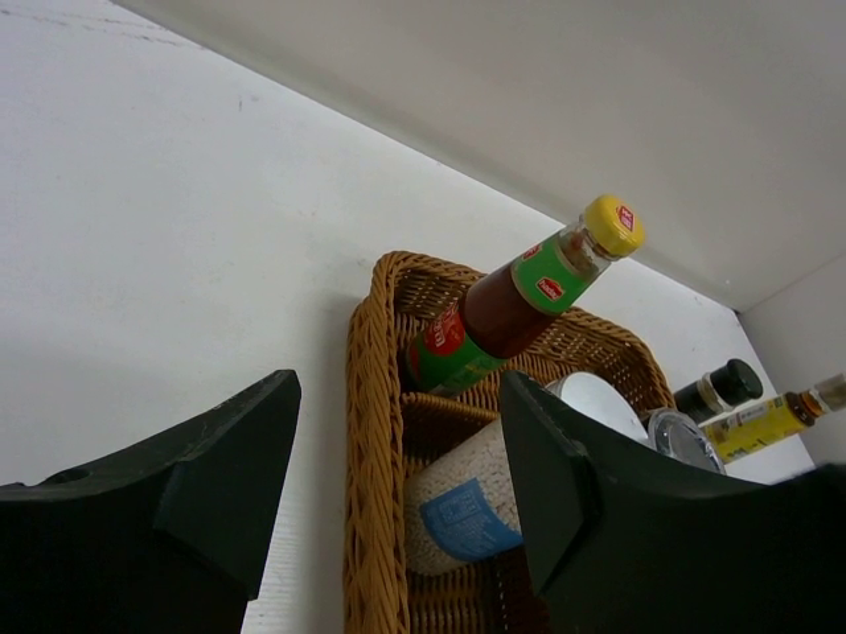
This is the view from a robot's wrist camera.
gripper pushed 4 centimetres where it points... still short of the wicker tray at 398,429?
yes
